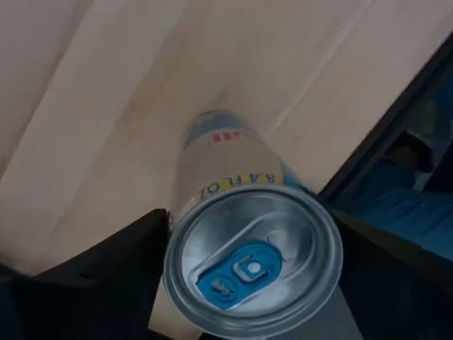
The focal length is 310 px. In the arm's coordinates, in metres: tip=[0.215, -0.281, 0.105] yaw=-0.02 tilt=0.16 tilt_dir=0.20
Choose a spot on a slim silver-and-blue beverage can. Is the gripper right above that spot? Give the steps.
Slim silver-and-blue beverage can: pixel (243, 240)
Going straight down, the gripper lands at: (250, 226)
Error right in the image ≈ -0.007 m
Error up in the image ≈ 0.007 m (as if seen from straight overhead; perspective puts the point's pixel below the landing spot)
Image right, in the arm's axes = (cos(yaw), sin(yaw)) = (cos(-0.02), sin(-0.02)) = (1.000, -0.020)
Image up, in the arm's axes = (-sin(yaw), cos(yaw)) = (0.020, 1.000)
Move = error right · image right + error up · image up = -0.007 · (1.000, -0.020) + 0.007 · (0.020, 1.000) = (-0.007, 0.007) m
Goal = tip + move = (0.215, -0.281) + (-0.007, 0.007) = (0.208, -0.274) m
Distance to move = √((-0.007)² + 0.007²) = 0.010 m
Lined up (within 0.02 m)? 0.010 < 0.02, so yes
